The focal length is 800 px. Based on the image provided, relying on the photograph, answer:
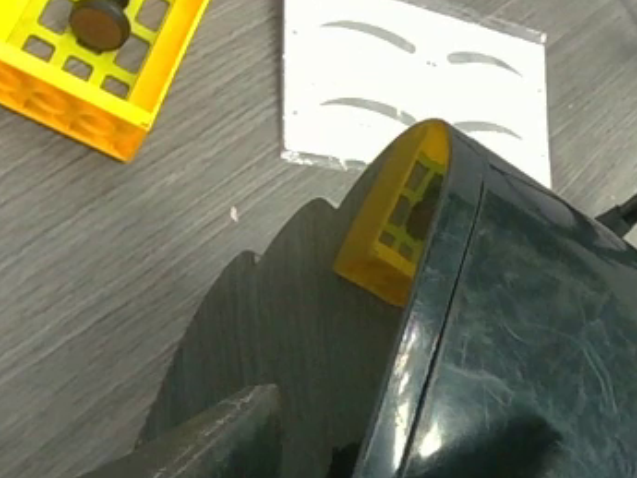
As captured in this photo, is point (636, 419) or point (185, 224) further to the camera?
point (185, 224)

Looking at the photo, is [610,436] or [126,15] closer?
[610,436]

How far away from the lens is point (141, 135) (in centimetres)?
30.6

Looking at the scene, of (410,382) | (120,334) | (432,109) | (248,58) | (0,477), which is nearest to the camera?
(410,382)

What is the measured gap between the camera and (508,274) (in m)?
0.15

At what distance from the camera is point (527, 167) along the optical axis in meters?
0.42

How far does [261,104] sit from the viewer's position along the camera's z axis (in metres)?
0.36

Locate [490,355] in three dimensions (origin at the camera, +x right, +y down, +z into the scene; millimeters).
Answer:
(31, 21, 142)

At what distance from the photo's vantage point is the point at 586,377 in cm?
14.9

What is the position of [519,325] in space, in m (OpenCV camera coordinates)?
(0.038, 0.016, 0.147)

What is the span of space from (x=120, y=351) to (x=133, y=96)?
0.323 feet

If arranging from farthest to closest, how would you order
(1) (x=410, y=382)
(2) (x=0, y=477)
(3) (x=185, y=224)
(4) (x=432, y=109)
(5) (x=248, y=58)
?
(4) (x=432, y=109)
(5) (x=248, y=58)
(3) (x=185, y=224)
(2) (x=0, y=477)
(1) (x=410, y=382)

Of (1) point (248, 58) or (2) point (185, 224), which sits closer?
(2) point (185, 224)

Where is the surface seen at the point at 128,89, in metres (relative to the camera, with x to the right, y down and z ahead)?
(-0.071, -0.057, 0.336)

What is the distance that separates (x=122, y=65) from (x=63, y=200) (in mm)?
60

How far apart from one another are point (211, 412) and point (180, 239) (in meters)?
0.20

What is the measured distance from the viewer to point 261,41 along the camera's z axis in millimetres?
371

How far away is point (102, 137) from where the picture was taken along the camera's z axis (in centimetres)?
31.5

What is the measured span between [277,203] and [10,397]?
12.7 centimetres

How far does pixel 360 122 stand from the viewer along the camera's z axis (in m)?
0.38

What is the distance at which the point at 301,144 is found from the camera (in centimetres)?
36.2

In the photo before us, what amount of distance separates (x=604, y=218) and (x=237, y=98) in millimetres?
197

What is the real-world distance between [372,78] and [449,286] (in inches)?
10.05
